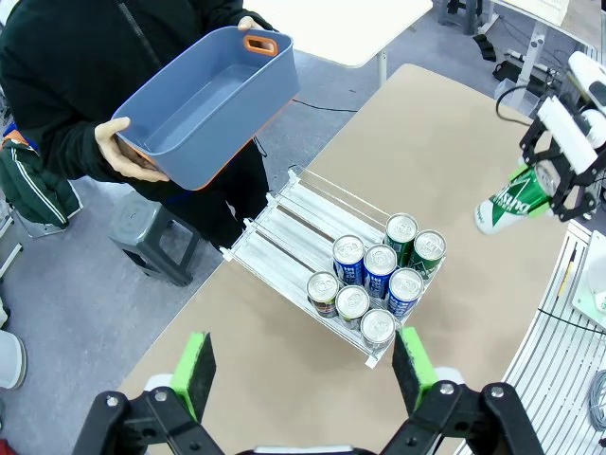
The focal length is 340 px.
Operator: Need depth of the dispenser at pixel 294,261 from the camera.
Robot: Looks like 0.680 meters.
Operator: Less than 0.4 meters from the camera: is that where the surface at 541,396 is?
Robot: no
